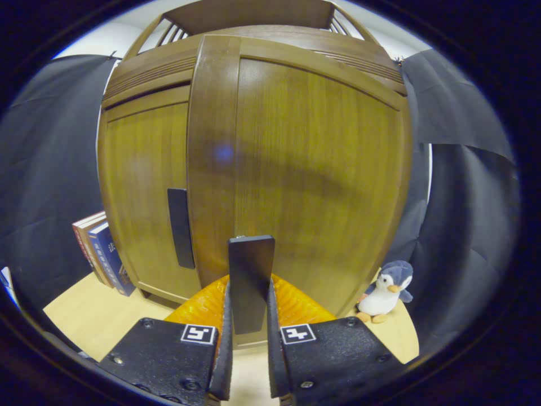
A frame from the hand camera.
<question>Is the surface at (328, 145) nearer than 6 inches to the camera or not?</question>
<answer>Yes.</answer>
<question>Distance of the surface at (314, 252) from the lens? No need to be exact.</question>
<answer>6 inches.</answer>
<question>Does the surface at (212, 301) appear deeper in the image than the surface at (262, 279)?</question>
<answer>No.</answer>
<question>Who is nearer to the camera, the surface at (152, 156) or the surface at (225, 305)?</question>
<answer>The surface at (225, 305).</answer>
<question>The surface at (332, 287) is how far from the camera? No need to be exact.</question>
<answer>7 inches.</answer>
